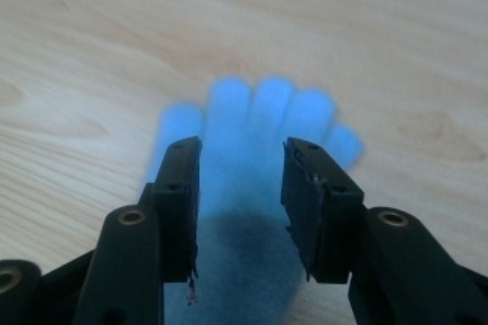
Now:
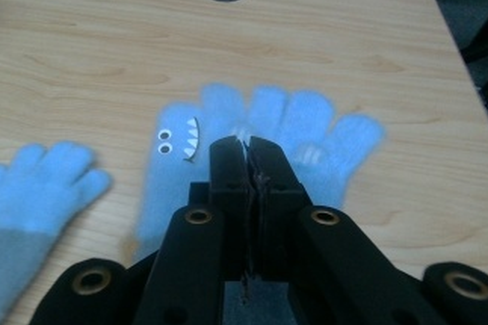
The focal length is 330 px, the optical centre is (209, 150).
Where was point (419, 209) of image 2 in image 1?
out of view
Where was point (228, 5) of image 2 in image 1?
out of view
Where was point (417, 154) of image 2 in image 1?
out of view
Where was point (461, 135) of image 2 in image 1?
out of view
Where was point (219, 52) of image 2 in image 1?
[137, 56]
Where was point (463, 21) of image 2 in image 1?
out of view
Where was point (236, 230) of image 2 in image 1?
on the gripper
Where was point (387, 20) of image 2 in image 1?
out of view
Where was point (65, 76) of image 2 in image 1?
out of view
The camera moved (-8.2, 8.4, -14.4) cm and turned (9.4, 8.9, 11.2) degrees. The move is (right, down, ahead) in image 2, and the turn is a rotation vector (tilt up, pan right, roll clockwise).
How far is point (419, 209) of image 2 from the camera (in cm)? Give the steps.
Match in image 1: out of view, so can't triangulate
Depth by eye ≈ 22.0 cm
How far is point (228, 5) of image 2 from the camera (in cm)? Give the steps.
Match in image 1: out of view, so can't triangulate
Depth by eye ≈ 36.8 cm
